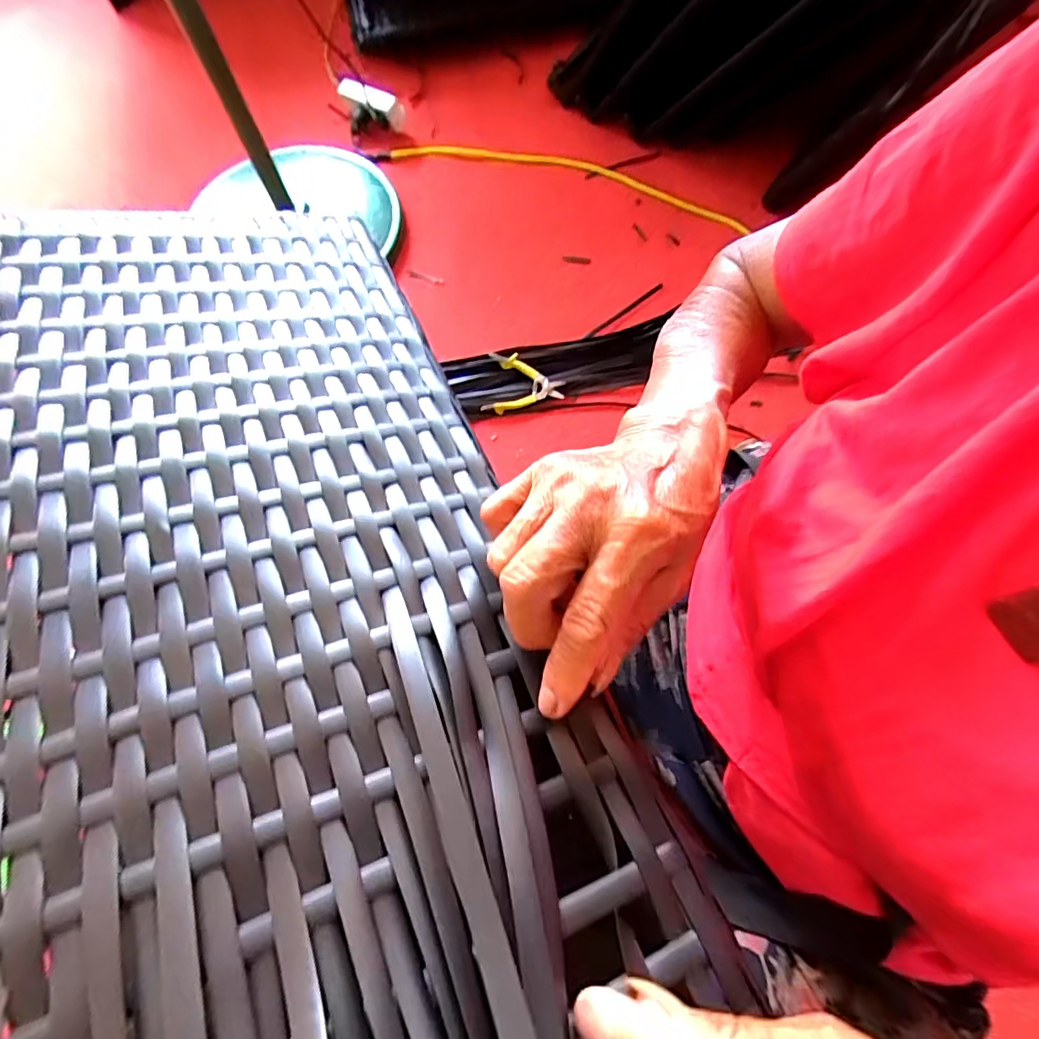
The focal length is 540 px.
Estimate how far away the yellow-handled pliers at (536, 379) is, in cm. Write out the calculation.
Edge pixels: (488, 355), (563, 399)
Actual size across the view ≈ 14.5 cm
Size in the image = √((563 - 488)² + (399 - 355)²) = 87 px
Distance = focal length × actual size / size in the image = 540 × 14.5 / 87 = 90.0 cm
